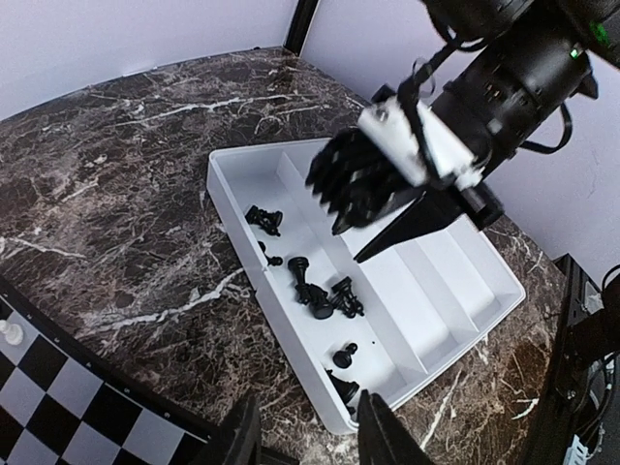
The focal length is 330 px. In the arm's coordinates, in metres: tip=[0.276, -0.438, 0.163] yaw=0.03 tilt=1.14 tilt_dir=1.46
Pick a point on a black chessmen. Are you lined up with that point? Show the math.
Black chessmen: at (265, 220)
Where the gripper would land, going straight down: (246, 441)
Error right in the image ≈ 0.001 m
Error up in the image ≈ 0.195 m
Image right, in the arm's axes = (cos(yaw), sin(yaw)) = (cos(0.03), sin(0.03)) = (1.000, 0.030)
Image up, in the arm's axes = (-sin(yaw), cos(yaw)) = (-0.030, 1.000)
Move = error right × image right + error up × image up = 0.001 × (1.000, 0.030) + 0.195 × (-0.030, 1.000) = (-0.005, 0.195) m
New position = tip + move = (0.276, -0.438) + (-0.005, 0.195) = (0.271, -0.243) m
Length of the move = √((-0.005)² + 0.195²) = 0.195 m
Lined up (within 0.02 m)? 0.195 ≥ 0.02, so no
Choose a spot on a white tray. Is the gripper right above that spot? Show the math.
White tray: at (436, 291)
Where the gripper would land, going straight down: (246, 441)
Error right in the image ≈ 0.175 m
Error up in the image ≈ 0.140 m
Image right, in the arm's axes = (cos(yaw), sin(yaw)) = (cos(0.03), sin(0.03)) = (1.000, 0.030)
Image up, in the arm's axes = (-sin(yaw), cos(yaw)) = (-0.030, 1.000)
Move = error right × image right + error up × image up = 0.175 × (1.000, 0.030) + 0.140 × (-0.030, 1.000) = (0.171, 0.145) m
New position = tip + move = (0.276, -0.438) + (0.171, 0.145) = (0.447, -0.293) m
Length of the move = √(0.171² + 0.145²) = 0.224 m
Lined up (within 0.02 m)? 0.224 ≥ 0.02, so no
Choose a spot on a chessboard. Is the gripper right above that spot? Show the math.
Chessboard: at (72, 411)
Where the gripper would land, going straight down: (246, 441)
Error right in the image ≈ -0.122 m
Error up in the image ≈ -0.003 m
Image right, in the arm's axes = (cos(yaw), sin(yaw)) = (cos(0.03), sin(0.03)) = (1.000, 0.030)
Image up, in the arm's axes = (-sin(yaw), cos(yaw)) = (-0.030, 1.000)
Move = error right × image right + error up × image up = -0.122 × (1.000, 0.030) + (-0.003) × (-0.030, 1.000) = (-0.122, -0.007) m
New position = tip + move = (0.276, -0.438) + (-0.122, -0.007) = (0.154, -0.445) m
Length of the move = √((-0.122)² + (-0.007)²) = 0.122 m
Lined up (within 0.02 m)? 0.122 ≥ 0.02, so no
